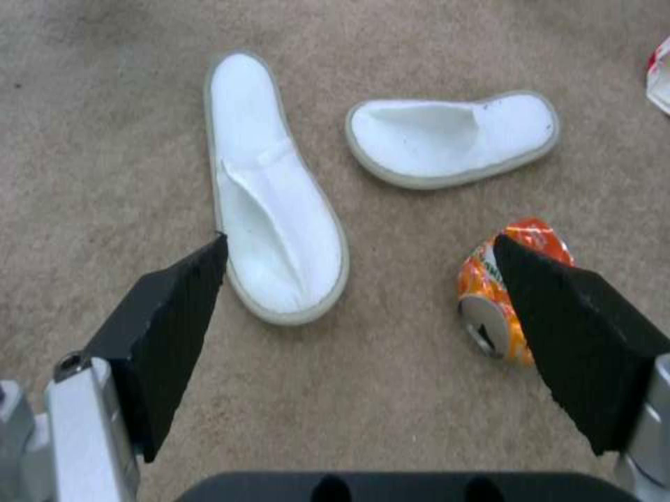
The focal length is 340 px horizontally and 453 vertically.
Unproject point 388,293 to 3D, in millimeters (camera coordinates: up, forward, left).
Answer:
(-30, 316, -50)

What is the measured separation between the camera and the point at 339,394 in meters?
0.274

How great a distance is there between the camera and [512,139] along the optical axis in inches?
14.95

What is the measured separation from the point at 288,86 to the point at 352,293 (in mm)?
237

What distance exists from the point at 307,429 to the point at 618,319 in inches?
8.81

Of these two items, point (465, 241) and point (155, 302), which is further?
point (465, 241)

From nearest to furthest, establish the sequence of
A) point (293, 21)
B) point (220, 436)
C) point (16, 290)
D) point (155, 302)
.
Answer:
point (155, 302), point (220, 436), point (16, 290), point (293, 21)

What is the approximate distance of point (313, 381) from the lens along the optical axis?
0.908 feet

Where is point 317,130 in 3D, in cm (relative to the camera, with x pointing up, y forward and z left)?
(10.8, 40.0, 2.2)

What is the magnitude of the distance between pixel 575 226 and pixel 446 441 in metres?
0.246

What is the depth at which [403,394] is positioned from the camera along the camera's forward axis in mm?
278

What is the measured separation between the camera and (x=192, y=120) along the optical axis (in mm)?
394

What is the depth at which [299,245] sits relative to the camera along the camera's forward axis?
29.7 centimetres

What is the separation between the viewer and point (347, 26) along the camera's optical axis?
1.636ft

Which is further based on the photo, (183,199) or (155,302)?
(183,199)

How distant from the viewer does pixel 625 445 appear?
3.07 inches

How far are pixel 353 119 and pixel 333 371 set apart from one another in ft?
0.705

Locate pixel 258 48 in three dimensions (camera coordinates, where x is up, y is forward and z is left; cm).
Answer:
(21.1, 46.0, 10.7)

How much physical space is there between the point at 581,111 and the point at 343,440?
0.464 metres

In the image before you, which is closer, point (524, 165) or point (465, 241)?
point (465, 241)

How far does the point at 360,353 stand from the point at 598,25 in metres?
0.612

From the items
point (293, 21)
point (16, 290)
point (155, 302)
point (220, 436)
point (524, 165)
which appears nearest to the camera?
point (155, 302)

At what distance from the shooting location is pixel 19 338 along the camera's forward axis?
27.5cm
